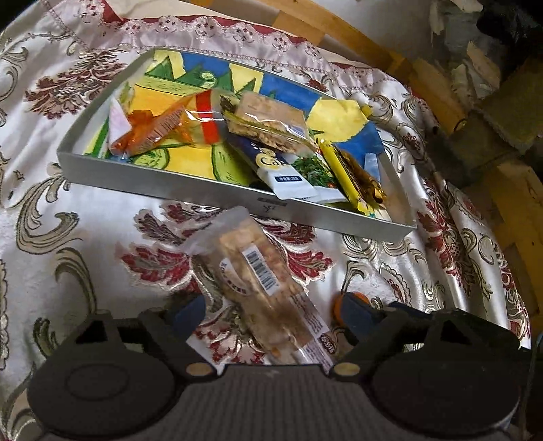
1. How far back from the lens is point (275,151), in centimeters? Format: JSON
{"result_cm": 23.2}
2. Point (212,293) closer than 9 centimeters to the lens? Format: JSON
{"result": false}
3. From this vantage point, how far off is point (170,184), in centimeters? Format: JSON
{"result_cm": 17.4}
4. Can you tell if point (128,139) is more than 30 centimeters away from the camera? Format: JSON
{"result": false}
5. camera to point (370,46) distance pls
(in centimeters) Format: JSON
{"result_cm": 46.6}
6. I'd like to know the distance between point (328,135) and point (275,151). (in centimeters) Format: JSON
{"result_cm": 15.6}
